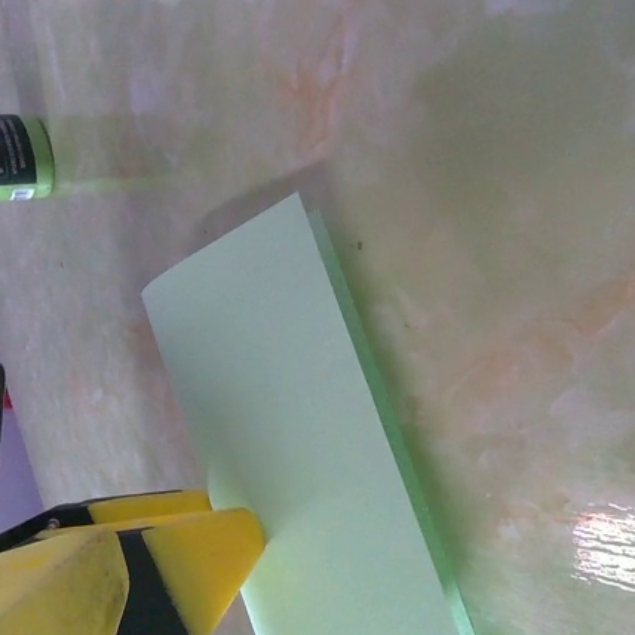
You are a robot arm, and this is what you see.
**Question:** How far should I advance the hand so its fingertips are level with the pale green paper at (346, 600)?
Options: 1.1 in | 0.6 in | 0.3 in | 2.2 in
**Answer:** 2.2 in

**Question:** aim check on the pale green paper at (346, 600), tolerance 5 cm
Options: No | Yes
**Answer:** No

